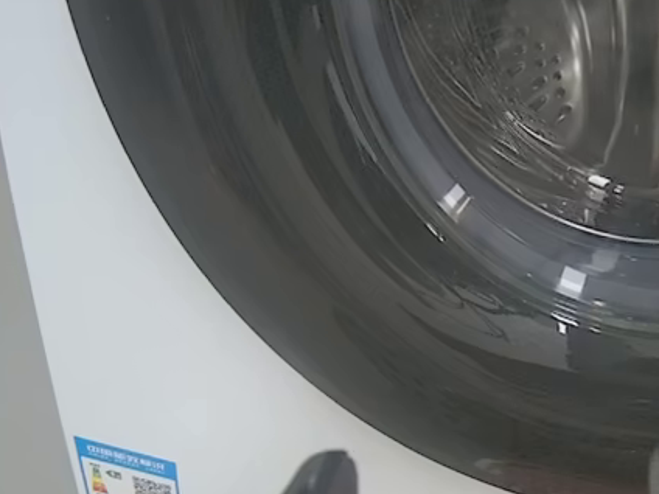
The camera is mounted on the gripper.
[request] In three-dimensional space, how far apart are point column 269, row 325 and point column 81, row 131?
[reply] 12.2 cm
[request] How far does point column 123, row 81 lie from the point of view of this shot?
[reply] 32.9 cm
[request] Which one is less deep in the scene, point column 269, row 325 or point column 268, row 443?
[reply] point column 269, row 325
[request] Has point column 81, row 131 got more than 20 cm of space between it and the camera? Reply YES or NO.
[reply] YES
